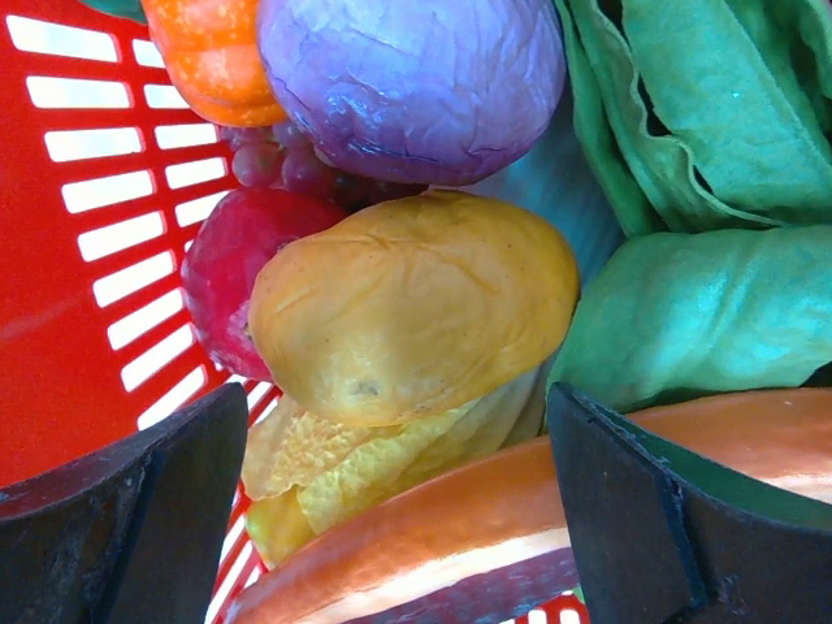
Prompt: The gripper needs to line up with the basket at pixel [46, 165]; what side-to-side move does that take?
Response: Left 9.8 cm.

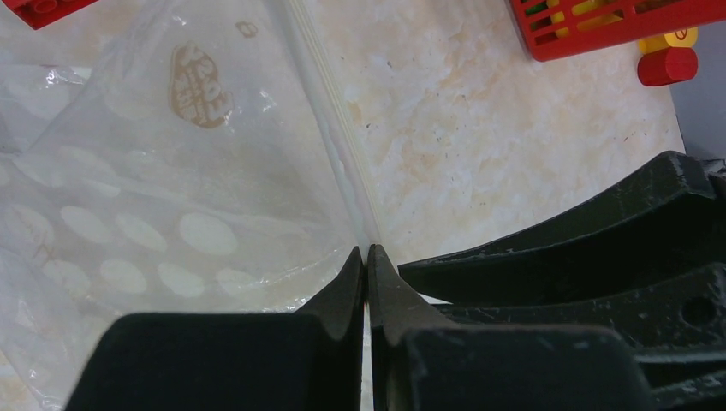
Prompt: The gripper needs to line up with the red basket at pixel [568, 27]; what side-to-side move does that take?
Response: Right 18.1 cm.

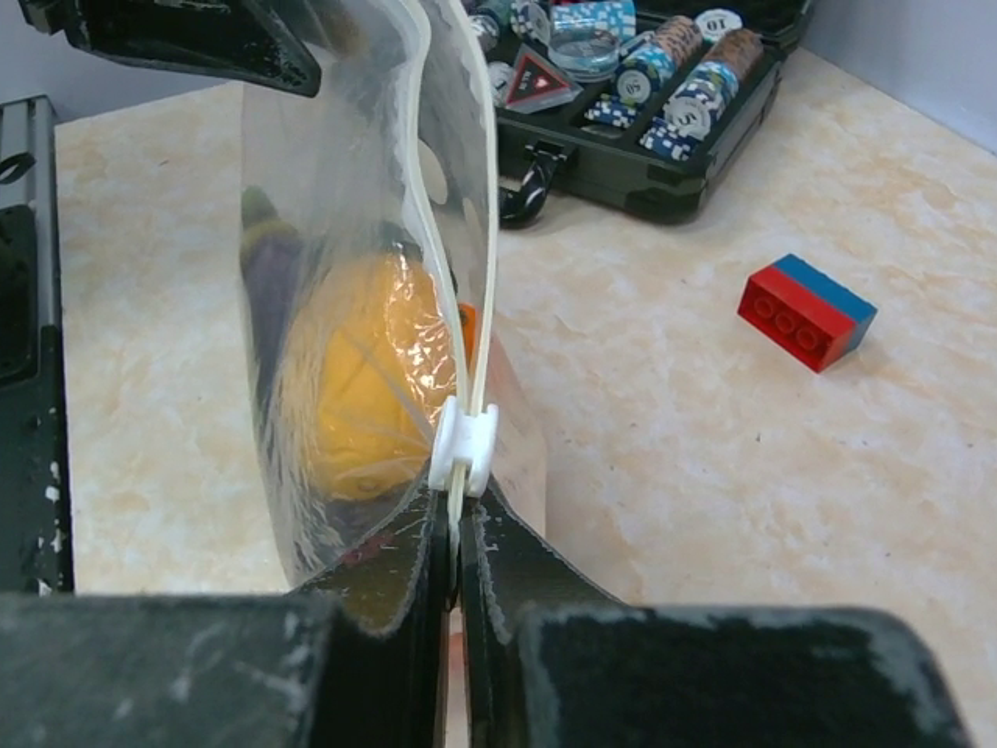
Prompt: The gripper needs to line up with the red-and-blue brick; what side-to-side move does that take?
Response: Right 19.4 cm.

